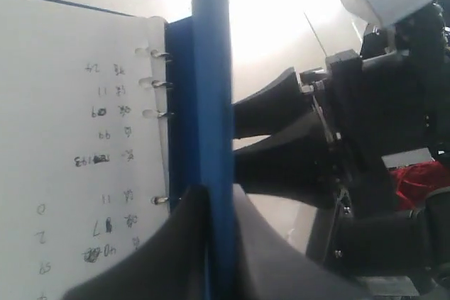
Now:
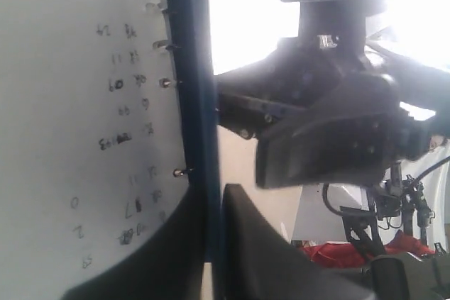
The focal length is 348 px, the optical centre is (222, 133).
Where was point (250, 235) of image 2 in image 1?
on the gripper
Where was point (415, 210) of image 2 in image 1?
out of view
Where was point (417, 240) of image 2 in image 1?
out of view
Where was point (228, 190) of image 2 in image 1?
on the gripper
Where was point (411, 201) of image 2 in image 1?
out of view
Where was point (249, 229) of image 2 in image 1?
on the gripper
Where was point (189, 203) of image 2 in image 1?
on the gripper
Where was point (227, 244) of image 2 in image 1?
on the gripper
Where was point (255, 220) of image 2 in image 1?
on the gripper
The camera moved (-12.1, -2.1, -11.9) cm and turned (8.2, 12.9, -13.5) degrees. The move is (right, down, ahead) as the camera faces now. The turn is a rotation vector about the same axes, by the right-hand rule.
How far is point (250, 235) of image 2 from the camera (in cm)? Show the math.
In image 1: it moves with the camera, so can't triangulate
Depth by eye ≈ 8.3 cm
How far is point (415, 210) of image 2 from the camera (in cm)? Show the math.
In image 1: out of view, so can't triangulate
Depth by eye ≈ 172.3 cm
